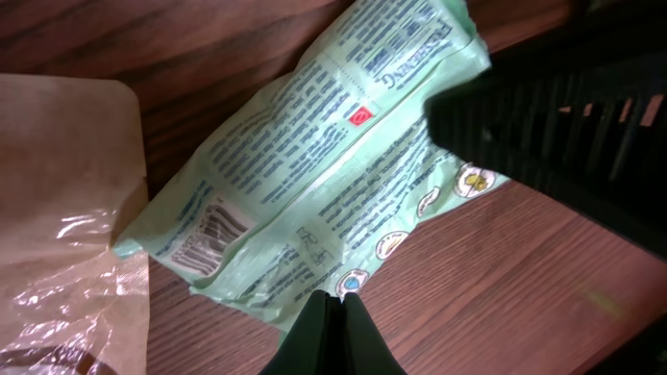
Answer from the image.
[request] whether point <247, 58> is farther from the viewer than point <214, 315>
Write 1 for yes and 0 for no.
[reply] 0
[request] Depth to point <51, 217>, please. I need it in cm.
[reply] 9.3 cm.
[request] Give me the depth of point <367, 131>. I need it in cm.
[reply] 9.4 cm.
[request] How far off is point <76, 257> from whoever took this picture, in cm?
[reply] 9.9 cm.
[request] Find the real distance, not the image one, between point <496, 32> and point <51, 217>. I need it in cm.
[reply] 16.3 cm.
[request] What is the distance between the camera and point <496, 32>, in cm?
[reply] 13.2 cm.
[request] How far off is point <300, 125> from whoever took this picture, in cm?
[reply] 9.0 cm.
[request] Distance from point <247, 58> to point <367, 131>, in cm?
[reply] 4.3 cm.
